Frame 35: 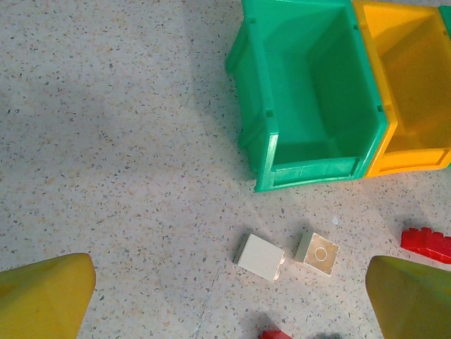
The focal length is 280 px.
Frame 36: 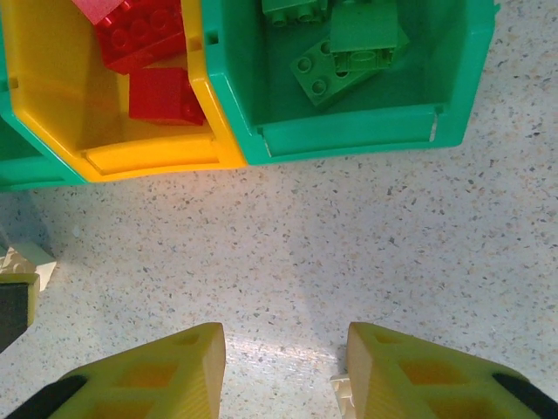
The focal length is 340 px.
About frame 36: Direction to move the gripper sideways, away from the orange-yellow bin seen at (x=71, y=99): right.
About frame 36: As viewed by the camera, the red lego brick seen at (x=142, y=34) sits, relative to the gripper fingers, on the left.
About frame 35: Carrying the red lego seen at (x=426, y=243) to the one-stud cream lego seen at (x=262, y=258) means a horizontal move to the left in the frame.
